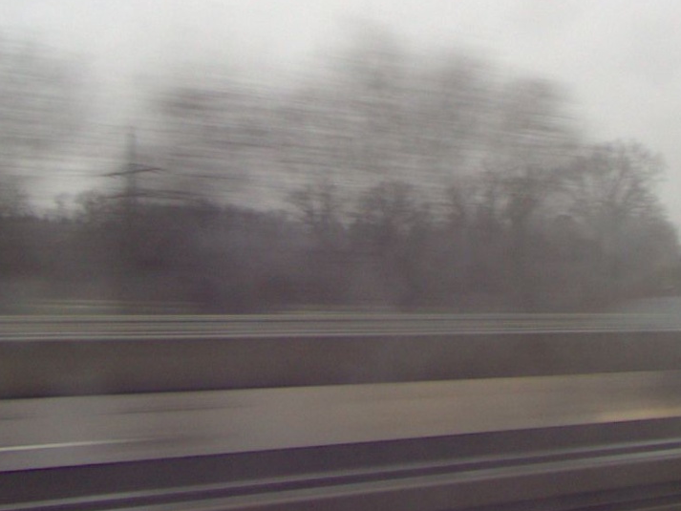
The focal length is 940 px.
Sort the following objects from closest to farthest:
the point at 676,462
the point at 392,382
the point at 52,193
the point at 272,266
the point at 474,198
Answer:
the point at 392,382, the point at 676,462, the point at 52,193, the point at 272,266, the point at 474,198

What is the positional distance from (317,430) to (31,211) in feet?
57.8

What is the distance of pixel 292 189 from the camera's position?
2462 cm

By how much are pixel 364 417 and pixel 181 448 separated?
0.71 m

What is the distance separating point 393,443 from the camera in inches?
164

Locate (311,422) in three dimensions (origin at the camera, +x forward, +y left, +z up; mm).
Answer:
(3709, 112, -635)

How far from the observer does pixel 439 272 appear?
25245 mm

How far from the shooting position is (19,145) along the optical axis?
1987 centimetres

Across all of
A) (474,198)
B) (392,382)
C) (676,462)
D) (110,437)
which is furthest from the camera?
(474,198)

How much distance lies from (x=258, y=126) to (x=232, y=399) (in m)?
17.9

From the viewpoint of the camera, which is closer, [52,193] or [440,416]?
[440,416]

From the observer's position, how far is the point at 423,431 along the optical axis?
4.42m

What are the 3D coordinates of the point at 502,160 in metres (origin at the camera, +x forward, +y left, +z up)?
(26.65, -4.56, 2.55)

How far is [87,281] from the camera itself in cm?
2142

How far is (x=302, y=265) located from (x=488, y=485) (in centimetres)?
2093

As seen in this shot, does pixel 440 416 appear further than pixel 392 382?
Yes

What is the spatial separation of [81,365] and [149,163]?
19.5 m

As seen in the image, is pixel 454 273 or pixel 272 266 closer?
pixel 272 266

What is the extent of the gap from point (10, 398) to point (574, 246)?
26.9 meters

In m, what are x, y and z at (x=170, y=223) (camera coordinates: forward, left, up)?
(21.57, 3.90, 0.68)

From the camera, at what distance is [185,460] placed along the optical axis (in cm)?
373

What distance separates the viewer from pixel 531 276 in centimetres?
2668

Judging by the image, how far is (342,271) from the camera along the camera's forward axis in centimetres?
2318
